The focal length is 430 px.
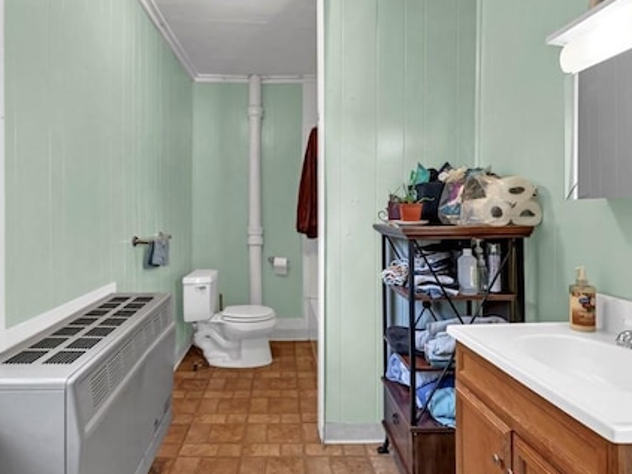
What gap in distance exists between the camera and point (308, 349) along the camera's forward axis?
3811 mm

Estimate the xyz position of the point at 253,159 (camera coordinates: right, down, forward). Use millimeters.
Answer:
(-577, -706, 3873)

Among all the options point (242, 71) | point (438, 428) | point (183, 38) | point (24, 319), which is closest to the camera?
point (24, 319)

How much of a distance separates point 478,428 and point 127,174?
75.1 inches

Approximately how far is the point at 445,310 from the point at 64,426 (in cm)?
172

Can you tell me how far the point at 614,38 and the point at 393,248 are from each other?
49.6 inches

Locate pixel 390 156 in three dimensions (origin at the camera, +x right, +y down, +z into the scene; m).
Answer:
(0.39, -0.43, 2.32)

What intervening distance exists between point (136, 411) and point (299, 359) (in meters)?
2.13

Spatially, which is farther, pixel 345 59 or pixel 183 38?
pixel 183 38

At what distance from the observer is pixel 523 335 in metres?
1.37

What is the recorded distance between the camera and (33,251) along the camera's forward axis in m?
1.31

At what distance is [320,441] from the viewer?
229 centimetres

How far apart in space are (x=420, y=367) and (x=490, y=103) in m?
1.32

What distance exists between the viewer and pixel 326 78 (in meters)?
2.27

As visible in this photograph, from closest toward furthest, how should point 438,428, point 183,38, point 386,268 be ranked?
point 438,428, point 386,268, point 183,38

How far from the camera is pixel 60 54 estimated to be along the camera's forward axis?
146 centimetres

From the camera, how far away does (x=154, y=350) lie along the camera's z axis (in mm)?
1687

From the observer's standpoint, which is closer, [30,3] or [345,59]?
[30,3]

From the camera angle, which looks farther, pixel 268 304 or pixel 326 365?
pixel 268 304

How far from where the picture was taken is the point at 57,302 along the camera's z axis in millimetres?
1471

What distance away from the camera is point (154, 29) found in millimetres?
2626

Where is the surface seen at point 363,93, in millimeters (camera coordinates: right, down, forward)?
(247, -761, 2293)

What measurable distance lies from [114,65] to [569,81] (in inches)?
75.1
